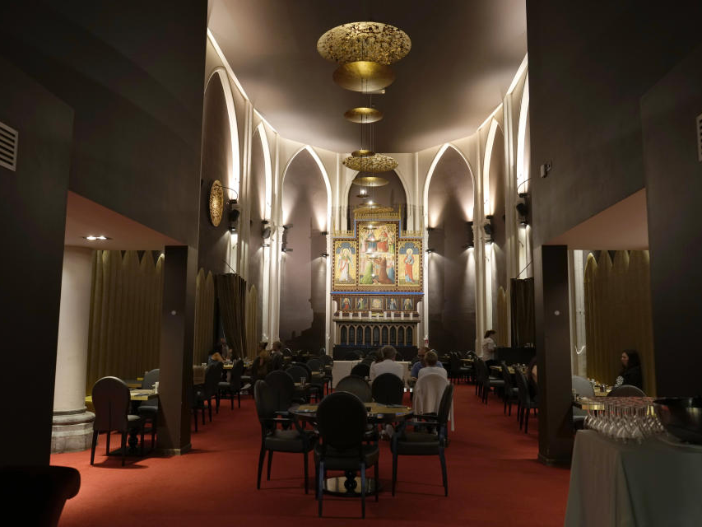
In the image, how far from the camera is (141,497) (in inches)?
195

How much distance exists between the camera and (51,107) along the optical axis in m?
3.84

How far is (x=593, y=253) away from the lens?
9.27 meters

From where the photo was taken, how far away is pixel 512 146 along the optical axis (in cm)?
1345

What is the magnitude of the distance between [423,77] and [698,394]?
1106cm

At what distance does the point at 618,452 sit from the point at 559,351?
4.01m

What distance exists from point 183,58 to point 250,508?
16.8 ft

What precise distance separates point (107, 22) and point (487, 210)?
42.5ft

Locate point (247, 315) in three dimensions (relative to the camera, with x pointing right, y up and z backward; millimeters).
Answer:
(-2537, -1281, -14217)

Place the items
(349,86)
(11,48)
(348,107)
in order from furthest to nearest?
(348,107) > (349,86) > (11,48)

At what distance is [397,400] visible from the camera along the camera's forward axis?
6.56 m

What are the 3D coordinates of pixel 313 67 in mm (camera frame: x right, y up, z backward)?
(-804, 4184, -12329)

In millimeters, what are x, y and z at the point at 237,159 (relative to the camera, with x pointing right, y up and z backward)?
(-2601, 2388, -13312)

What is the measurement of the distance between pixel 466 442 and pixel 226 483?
11.1 ft

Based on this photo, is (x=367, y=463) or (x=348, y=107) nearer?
(x=367, y=463)

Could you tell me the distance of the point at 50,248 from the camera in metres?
3.82

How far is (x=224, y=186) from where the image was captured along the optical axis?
1224 cm

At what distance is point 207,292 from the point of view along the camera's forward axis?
441 inches

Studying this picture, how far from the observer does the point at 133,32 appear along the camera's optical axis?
562cm

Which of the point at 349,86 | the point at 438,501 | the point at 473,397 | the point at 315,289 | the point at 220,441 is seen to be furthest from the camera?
the point at 315,289

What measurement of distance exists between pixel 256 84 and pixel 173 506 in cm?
1063

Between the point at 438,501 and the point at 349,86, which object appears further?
the point at 349,86

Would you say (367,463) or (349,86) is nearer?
(367,463)
